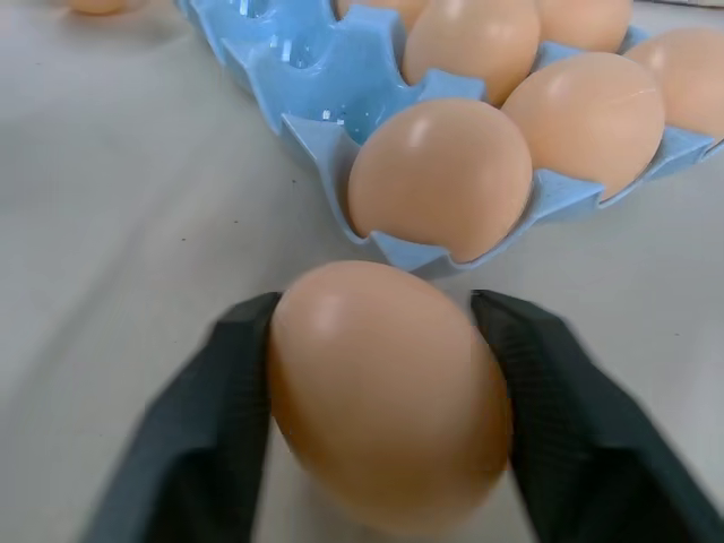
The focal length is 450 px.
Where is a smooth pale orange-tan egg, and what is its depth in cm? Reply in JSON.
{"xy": [390, 396], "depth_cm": 7.0}
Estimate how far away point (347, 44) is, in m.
0.151
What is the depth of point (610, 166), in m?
0.122
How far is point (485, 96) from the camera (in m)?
0.141
